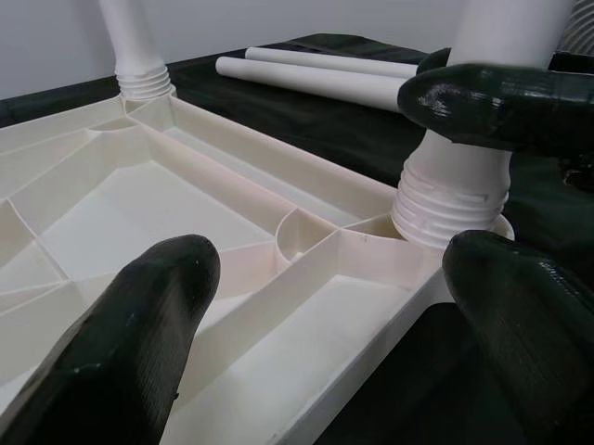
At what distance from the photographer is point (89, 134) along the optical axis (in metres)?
0.278

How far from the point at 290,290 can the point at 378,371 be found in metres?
0.050

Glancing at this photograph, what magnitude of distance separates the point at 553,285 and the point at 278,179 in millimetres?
222

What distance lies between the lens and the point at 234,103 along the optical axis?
43.6 cm

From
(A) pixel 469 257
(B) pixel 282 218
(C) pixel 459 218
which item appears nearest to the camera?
(A) pixel 469 257

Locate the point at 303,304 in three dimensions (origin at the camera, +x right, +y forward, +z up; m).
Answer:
(0.002, 0.181, -0.039)

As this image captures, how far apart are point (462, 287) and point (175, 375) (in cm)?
6.9

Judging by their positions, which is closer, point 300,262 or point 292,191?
point 300,262

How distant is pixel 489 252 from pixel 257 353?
11.1cm

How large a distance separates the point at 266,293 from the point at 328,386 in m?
0.051

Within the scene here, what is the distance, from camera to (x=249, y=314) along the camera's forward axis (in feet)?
0.510

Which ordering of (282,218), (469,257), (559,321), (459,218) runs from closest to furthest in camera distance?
(559,321)
(469,257)
(459,218)
(282,218)

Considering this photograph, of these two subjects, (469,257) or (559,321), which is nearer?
(559,321)

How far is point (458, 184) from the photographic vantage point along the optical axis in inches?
5.85

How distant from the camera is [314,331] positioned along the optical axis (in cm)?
17.0

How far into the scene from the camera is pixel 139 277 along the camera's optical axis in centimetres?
7.1

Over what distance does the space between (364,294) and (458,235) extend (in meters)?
0.089

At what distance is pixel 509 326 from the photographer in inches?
3.03

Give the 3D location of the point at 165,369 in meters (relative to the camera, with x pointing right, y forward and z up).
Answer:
(-0.025, 0.071, -0.028)

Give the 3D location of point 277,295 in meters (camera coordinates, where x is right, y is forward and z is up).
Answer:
(-0.010, 0.164, -0.031)

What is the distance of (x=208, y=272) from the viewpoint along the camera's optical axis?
9.6 centimetres

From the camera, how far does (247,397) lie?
14.8 centimetres
